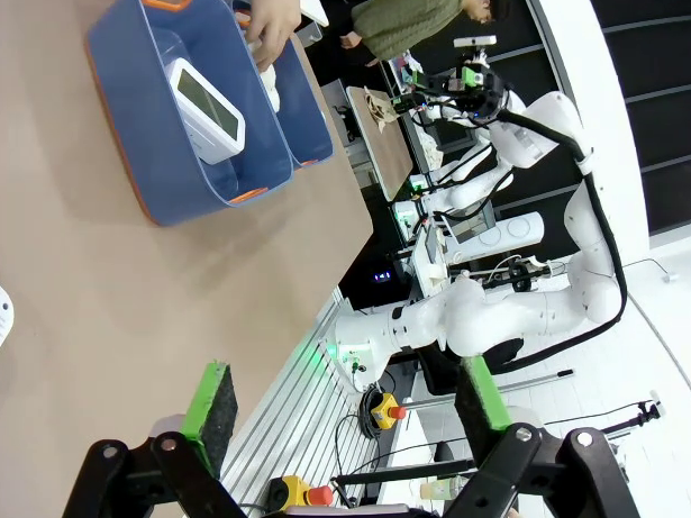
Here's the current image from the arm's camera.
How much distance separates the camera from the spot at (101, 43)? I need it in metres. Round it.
0.32 m
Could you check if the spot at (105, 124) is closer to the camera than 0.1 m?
No
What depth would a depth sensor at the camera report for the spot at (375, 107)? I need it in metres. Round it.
2.10 m
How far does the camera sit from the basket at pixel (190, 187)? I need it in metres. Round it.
0.35 m
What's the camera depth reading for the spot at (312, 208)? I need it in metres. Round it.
0.78 m
